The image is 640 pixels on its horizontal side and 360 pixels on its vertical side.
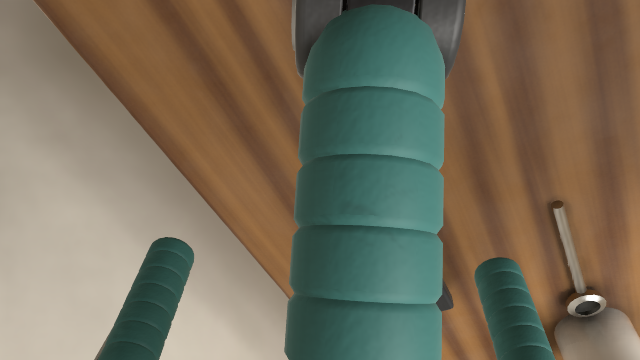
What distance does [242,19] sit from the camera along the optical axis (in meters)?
0.32

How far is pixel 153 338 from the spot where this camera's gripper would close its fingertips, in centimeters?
6.2

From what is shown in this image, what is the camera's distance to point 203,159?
0.40 m

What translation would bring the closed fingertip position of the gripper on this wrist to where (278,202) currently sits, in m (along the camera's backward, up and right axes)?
(-0.292, -0.018, -0.042)

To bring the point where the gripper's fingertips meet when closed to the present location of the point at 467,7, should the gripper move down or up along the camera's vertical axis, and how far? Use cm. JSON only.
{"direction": "up", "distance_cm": 11.4}

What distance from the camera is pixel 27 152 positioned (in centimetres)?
45.9

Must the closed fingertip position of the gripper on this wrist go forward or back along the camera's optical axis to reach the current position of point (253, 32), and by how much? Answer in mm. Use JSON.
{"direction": "forward", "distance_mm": 196}

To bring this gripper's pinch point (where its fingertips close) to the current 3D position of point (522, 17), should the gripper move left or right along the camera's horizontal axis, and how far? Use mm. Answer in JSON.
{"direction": "right", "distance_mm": 127}

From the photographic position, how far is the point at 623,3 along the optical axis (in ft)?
0.99

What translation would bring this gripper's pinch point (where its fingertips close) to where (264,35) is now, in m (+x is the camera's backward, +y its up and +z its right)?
(-0.197, 0.101, -0.044)

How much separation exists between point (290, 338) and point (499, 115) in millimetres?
351

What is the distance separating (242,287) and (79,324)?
29.5 centimetres

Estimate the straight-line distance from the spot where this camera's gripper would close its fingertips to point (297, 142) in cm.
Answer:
25.4

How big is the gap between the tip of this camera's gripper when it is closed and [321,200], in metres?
0.09

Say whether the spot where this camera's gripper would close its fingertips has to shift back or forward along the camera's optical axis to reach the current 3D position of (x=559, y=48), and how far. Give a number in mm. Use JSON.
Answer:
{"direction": "forward", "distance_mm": 192}

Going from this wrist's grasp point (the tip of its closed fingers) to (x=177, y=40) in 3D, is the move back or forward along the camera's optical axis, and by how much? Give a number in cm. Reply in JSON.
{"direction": "forward", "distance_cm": 20.2}

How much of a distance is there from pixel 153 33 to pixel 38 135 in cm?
22.9

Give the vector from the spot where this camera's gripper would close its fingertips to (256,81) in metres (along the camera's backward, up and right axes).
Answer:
(-0.219, 0.074, -0.052)

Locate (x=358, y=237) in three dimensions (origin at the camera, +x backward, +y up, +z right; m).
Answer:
(-0.038, -0.005, 0.003)

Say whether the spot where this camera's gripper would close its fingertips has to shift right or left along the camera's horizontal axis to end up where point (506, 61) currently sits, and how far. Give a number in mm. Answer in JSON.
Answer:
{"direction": "right", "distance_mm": 124}
